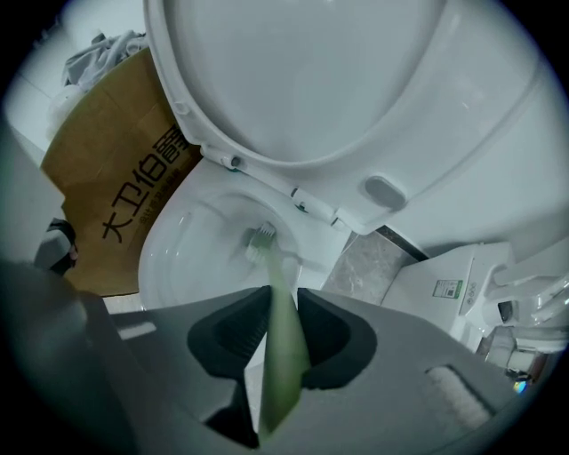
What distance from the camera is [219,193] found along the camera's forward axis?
0.895ft

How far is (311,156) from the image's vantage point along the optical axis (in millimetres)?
131

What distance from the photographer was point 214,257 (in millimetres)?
352

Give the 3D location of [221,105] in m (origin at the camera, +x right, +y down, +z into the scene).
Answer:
(-0.082, -0.155, 0.133)

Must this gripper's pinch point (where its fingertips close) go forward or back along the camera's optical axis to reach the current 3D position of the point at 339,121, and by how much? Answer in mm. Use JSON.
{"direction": "back", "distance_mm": 20}

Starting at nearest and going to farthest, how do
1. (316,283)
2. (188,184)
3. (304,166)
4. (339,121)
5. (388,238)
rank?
1. (339,121)
2. (304,166)
3. (316,283)
4. (188,184)
5. (388,238)

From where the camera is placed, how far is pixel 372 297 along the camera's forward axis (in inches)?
20.57

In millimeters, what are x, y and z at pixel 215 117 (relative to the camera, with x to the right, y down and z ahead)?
(-96, -148, 147)

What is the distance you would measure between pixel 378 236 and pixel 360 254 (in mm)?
138

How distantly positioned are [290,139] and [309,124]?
32 mm

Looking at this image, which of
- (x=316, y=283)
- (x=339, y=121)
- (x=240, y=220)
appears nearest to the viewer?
(x=339, y=121)

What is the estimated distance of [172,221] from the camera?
24.8 cm

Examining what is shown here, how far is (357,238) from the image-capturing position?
1.933ft

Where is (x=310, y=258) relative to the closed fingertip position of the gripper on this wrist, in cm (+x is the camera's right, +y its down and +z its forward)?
(5.0, 0.4, 10.9)

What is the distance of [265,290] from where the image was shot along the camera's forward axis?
10.1 cm

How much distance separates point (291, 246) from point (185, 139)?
0.38m

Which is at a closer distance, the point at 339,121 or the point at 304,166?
the point at 339,121

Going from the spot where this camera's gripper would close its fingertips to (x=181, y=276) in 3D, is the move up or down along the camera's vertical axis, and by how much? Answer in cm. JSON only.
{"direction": "down", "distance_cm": 8.2}

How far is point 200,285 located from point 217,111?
380 millimetres

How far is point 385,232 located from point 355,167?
2.073ft

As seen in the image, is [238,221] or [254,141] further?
[238,221]

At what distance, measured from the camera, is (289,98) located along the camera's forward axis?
0.302 feet

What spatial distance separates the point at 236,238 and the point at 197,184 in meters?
0.20

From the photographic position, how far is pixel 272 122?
12.4cm

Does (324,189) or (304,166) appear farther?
(324,189)

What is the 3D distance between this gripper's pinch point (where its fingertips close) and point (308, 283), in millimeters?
118

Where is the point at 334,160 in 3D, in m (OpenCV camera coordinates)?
(0.044, -0.056, 0.109)
